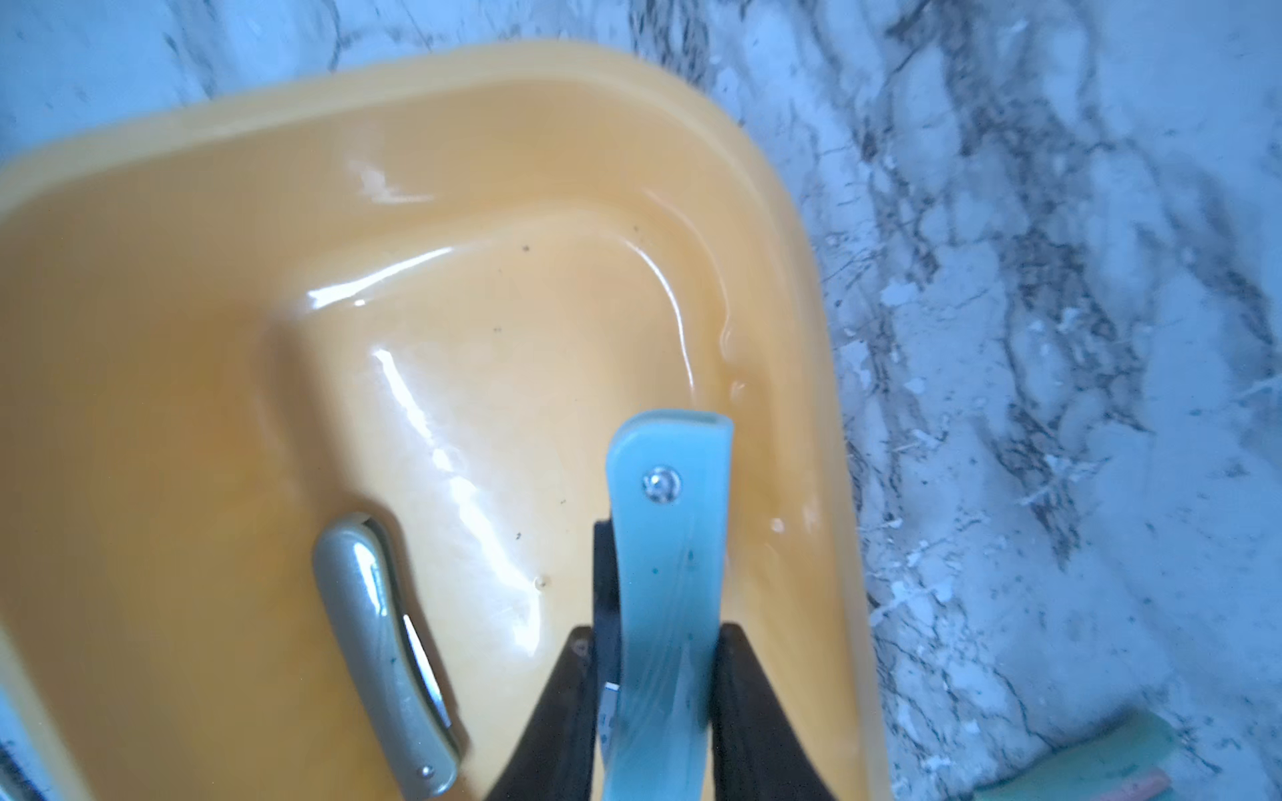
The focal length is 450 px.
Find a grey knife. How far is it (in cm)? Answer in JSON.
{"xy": [385, 659], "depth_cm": 14.6}
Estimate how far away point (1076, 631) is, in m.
0.18
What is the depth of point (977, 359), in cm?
15.9
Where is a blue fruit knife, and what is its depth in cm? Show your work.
Position in the image: (669, 528)
Opposite edges: (619, 603), (719, 609)
Size in pixels = sqrt((719 - 619)^2 + (609 - 603)^2) = 100 px
Physical size ≈ 1.7 cm
Depth = focal length * physical size / size in pixels = 450 * 1.7 / 100 = 7.7 cm
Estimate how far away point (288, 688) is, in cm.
13.7
